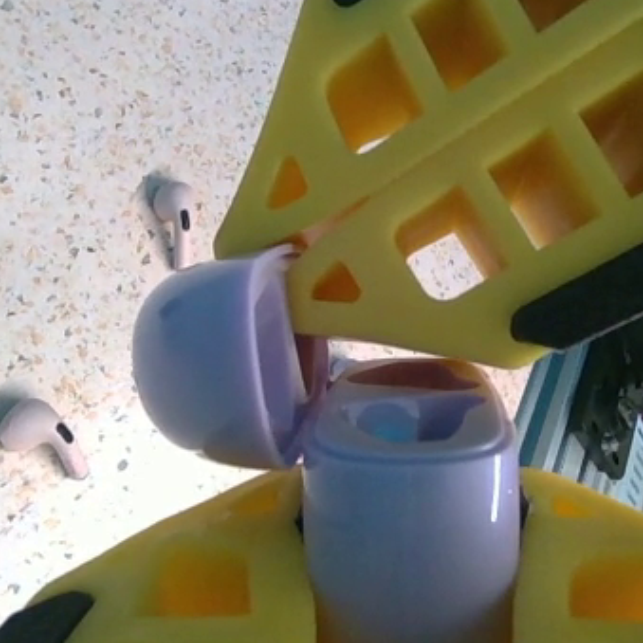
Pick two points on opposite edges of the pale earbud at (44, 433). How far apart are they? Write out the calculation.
Real span ≈ 2.3 cm
Endpoints: (4, 416), (77, 447)
Apparent span = √((77 - 4)² + (447 - 416)²) = 79 px
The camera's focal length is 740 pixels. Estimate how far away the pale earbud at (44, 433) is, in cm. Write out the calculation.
Depth = focal length × real span / apparent span = 740 × 2.3 / 79 = 21.5 cm
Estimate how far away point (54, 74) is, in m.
0.249
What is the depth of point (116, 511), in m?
0.243
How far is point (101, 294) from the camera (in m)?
0.250
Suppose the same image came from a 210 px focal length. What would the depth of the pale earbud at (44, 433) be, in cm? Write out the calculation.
Depth = focal length × real span / apparent span = 210 × 2.3 / 79 = 6.1 cm
